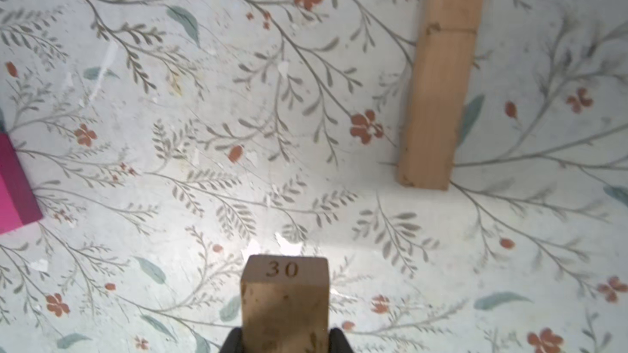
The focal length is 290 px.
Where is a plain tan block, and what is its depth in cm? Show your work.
Pixel: (283, 284)
Opposite edges: (244, 349), (327, 349)
Span in pixels = 327 - 244 = 83 px
Real span: about 2.4 cm
Distance from the camera = focal length * real span / span in pixels = 290 * 2.4 / 83 = 8.4 cm
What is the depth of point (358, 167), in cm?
17.3
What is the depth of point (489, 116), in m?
0.16
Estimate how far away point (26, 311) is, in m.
0.22
